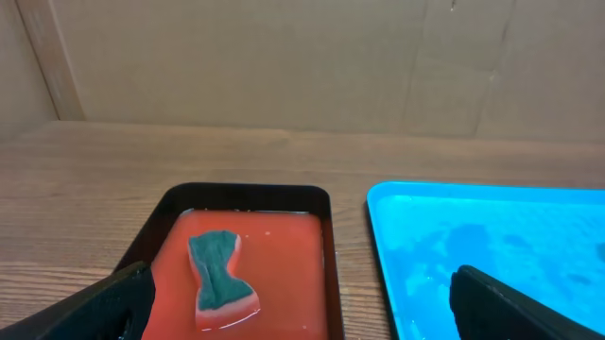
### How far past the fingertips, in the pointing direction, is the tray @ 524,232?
Around 21.9 centimetres

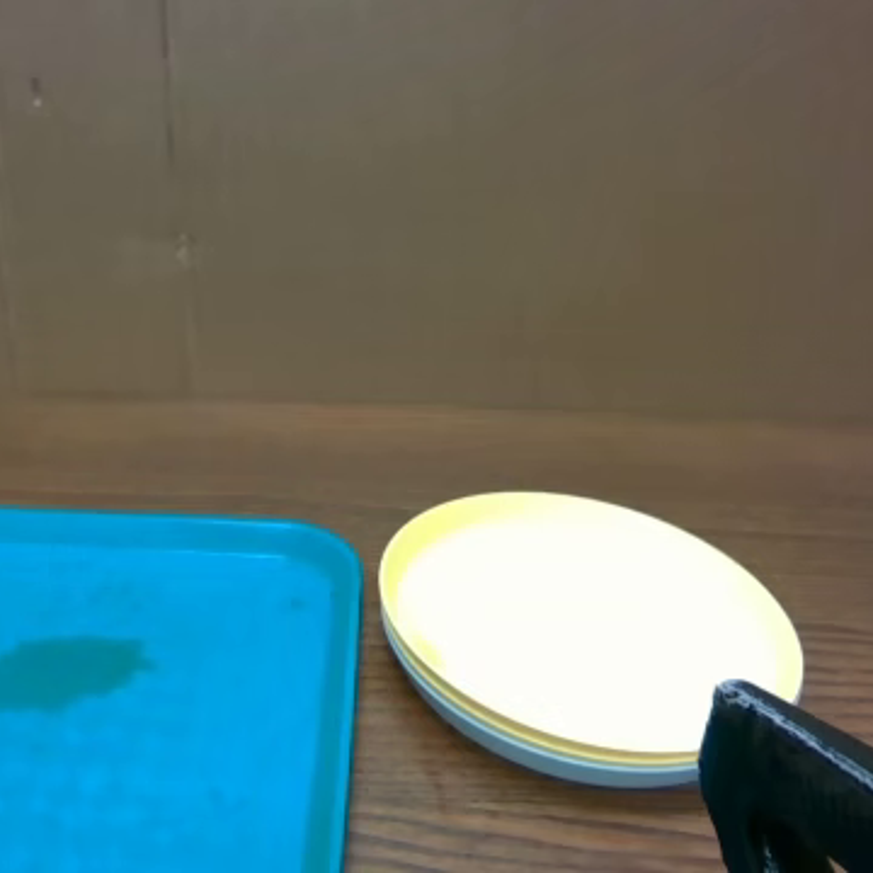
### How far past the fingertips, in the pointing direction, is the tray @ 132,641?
Around 22.7 centimetres

